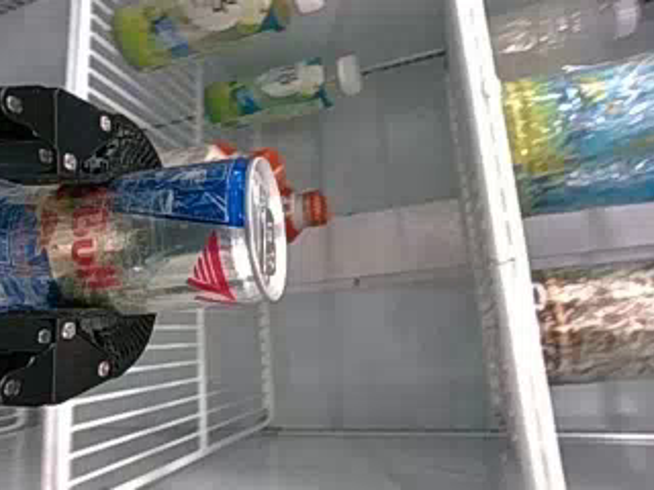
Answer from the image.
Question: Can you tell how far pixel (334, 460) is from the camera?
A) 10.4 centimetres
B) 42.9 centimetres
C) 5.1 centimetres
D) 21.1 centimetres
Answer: B)

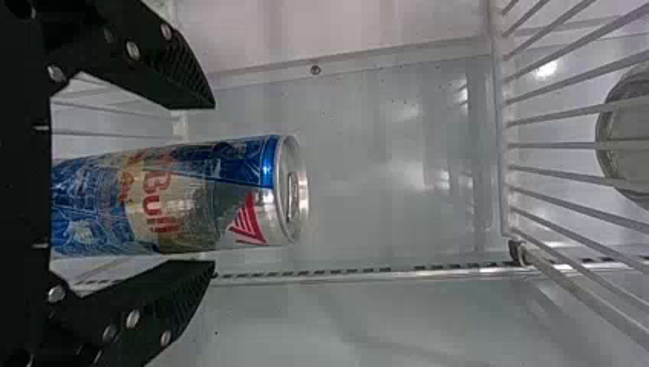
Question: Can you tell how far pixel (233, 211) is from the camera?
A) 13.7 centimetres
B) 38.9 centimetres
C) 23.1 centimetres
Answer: A)

